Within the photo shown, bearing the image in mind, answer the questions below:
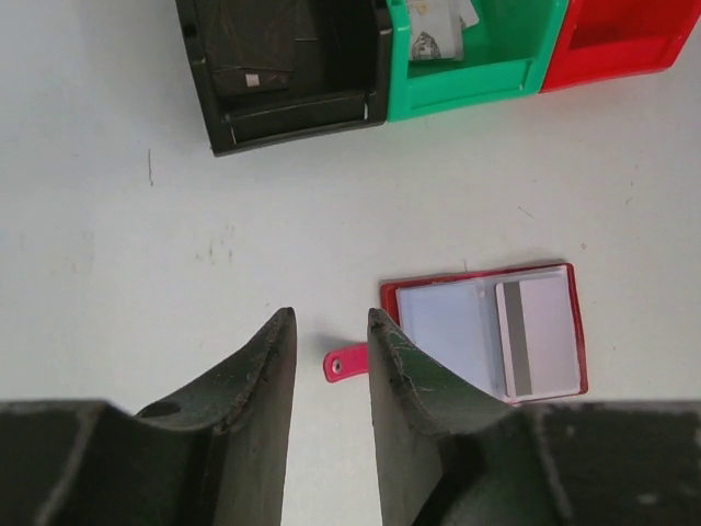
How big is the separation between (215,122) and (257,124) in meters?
0.028

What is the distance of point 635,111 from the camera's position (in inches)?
15.95

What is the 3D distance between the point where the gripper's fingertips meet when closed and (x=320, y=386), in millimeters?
200

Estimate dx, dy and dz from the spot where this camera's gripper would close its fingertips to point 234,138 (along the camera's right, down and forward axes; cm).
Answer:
(-6.8, -9.8, 15.1)

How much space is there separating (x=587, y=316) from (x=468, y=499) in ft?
1.245

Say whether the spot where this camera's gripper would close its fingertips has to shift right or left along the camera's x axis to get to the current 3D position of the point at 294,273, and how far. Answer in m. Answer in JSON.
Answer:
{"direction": "left", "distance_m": 0.034}

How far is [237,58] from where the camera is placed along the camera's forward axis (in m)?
0.332

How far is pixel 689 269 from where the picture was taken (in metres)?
0.407

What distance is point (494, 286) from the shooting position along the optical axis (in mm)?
357

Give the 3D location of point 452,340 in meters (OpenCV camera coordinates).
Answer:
(0.075, 0.057, 0.347)

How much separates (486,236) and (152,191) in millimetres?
249

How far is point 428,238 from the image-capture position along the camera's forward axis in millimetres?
359

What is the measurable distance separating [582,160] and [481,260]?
0.124m

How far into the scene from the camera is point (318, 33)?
0.347 meters

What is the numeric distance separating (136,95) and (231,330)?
176 millimetres

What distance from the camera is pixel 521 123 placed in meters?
0.382

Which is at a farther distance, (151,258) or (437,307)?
(437,307)

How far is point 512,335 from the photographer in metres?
0.355

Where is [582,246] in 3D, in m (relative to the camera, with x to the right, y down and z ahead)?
(0.188, -0.014, 0.386)

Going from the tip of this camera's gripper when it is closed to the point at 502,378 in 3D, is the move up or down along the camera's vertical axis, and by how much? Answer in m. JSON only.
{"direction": "down", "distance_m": 0.068}

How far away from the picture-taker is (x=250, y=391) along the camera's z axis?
0.083m

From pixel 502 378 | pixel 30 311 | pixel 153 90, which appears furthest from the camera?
pixel 502 378

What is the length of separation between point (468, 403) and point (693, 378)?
0.429 m

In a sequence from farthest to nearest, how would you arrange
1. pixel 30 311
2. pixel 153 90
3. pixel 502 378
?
1. pixel 502 378
2. pixel 153 90
3. pixel 30 311

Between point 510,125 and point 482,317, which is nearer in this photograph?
point 482,317

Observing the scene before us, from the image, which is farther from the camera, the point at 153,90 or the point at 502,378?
the point at 502,378

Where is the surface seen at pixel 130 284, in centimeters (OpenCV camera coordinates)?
(-14.9, 1.4, 31.3)
